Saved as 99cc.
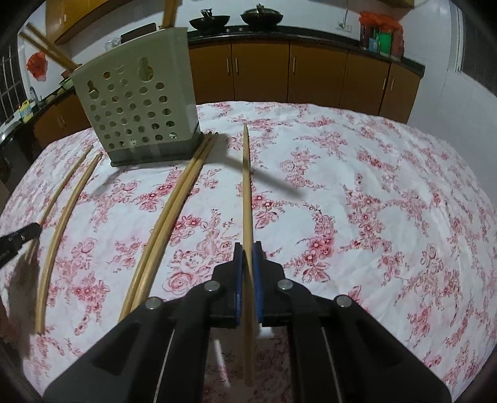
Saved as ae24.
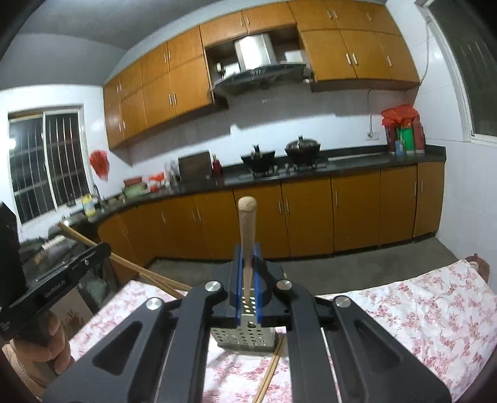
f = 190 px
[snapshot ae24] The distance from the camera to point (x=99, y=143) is 1820 mm.
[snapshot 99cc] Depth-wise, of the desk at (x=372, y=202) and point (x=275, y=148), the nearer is the desk at (x=372, y=202).
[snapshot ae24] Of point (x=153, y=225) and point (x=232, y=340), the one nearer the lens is point (x=232, y=340).
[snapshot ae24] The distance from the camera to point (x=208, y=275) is 1630 mm.
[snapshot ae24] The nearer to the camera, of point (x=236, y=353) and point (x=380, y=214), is point (x=236, y=353).
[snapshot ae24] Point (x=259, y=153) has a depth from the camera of 1507 mm.
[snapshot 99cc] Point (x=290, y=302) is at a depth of 69 mm.
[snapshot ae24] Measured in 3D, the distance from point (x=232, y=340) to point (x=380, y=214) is 1457 mm.
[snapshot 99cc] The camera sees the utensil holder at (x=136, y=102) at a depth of 145 mm.
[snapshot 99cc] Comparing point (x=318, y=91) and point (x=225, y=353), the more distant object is point (x=318, y=91).
